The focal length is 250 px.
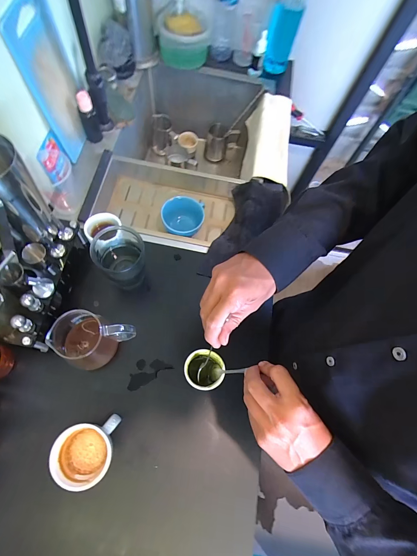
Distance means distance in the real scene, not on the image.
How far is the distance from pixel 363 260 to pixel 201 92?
76.4cm

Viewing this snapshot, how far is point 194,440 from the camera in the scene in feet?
1.319

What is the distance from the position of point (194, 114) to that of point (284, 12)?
328 mm

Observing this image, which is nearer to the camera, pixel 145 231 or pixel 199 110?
pixel 145 231

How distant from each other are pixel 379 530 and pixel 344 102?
1.143m

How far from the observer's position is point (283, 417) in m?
0.267

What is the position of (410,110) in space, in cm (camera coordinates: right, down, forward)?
(117.4, -96.1, 173.8)

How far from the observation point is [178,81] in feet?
2.576

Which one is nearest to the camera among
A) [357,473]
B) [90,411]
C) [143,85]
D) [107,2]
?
[357,473]

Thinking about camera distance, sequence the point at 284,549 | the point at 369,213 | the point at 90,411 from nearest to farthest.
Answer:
1. the point at 369,213
2. the point at 90,411
3. the point at 284,549

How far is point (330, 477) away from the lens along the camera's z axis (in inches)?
10.14

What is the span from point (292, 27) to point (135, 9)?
1.333ft

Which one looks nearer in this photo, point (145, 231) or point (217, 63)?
point (145, 231)

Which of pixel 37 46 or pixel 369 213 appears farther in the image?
pixel 37 46

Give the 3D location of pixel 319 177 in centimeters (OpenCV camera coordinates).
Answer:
(81.1, -72.3, 208.3)

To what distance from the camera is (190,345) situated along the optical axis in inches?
18.41

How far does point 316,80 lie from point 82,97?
0.817 meters

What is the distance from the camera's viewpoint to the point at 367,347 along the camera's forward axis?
267 millimetres

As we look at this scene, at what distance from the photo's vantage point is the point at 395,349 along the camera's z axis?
0.767 feet

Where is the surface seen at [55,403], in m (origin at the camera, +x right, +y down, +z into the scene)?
(-0.259, 0.214, 0.382)

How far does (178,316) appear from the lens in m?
0.496

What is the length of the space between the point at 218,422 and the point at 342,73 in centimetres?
127.2

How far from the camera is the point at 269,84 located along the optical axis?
32.37 inches
